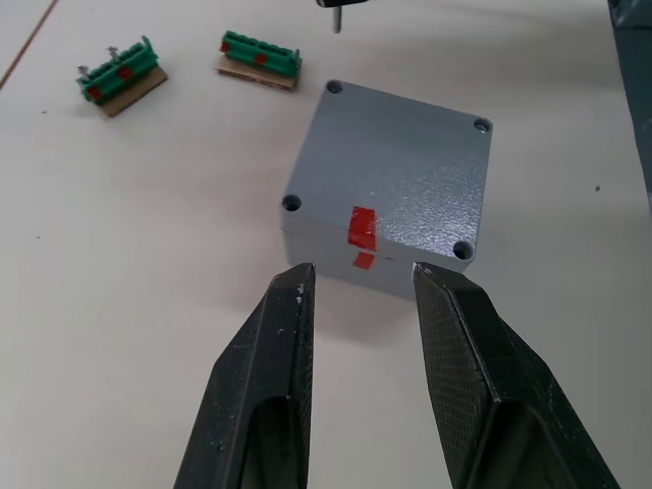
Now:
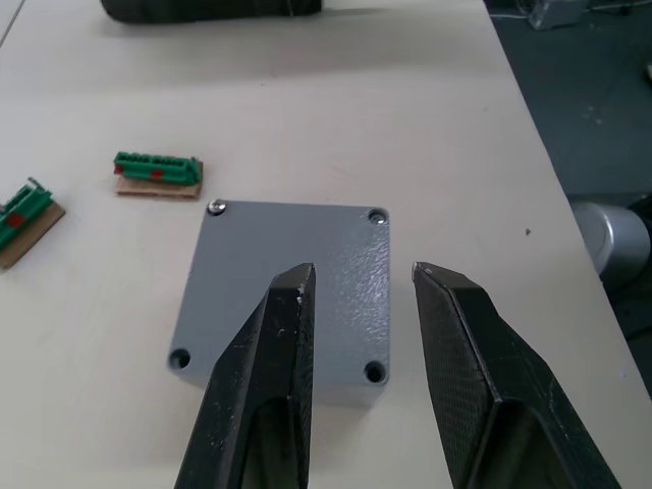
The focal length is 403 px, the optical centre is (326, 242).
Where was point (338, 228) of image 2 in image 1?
[444, 129]
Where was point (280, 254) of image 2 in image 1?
[388, 140]
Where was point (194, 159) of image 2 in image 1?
[298, 52]
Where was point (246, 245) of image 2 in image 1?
[358, 125]
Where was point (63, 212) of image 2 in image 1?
[165, 78]
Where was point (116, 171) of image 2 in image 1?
[222, 49]
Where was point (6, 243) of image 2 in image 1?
[114, 93]
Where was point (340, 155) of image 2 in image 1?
[433, 81]
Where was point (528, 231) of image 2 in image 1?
[597, 188]
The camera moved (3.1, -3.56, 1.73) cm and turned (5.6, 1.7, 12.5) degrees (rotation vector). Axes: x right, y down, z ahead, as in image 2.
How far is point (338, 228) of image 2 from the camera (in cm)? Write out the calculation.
Match in image 1: (444, 129)
Lens distortion: small
Corrected for the turn = (444, 129) rotated by (-5.6, -1.7, -12.5) degrees = (406, 150)
Disparity in y = 150 − 228 = -78 px
Pixels from centre = 150 − 242 = -92 px
Depth = (focal length × move down − pixels from centre × move ahead) / disparity = (403 × (-3.56) − (-92) × 1.73) / (-78) = (-1434.68 − (-159.16)) / (-78) = -1275.52 / (-78) = 16.4 cm
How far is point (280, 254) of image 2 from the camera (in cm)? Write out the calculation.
Match in image 1: (388, 140)
Lens distortion: small
Corrected for the turn = (388, 140) rotated by (-5.6, -1.7, -12.5) degrees = (356, 172)
Disparity in y = 172 − 254 = -82 px
Pixels from centre = 172 − 242 = -70 px
Depth = (focal length × move down − pixels from centre × move ahead) / disparity = (403 × (-3.56) − (-70) × 1.73) / (-82) = (-1434.68 − (-121.1)) / (-82) = -1313.58 / (-82) = 16.0 cm
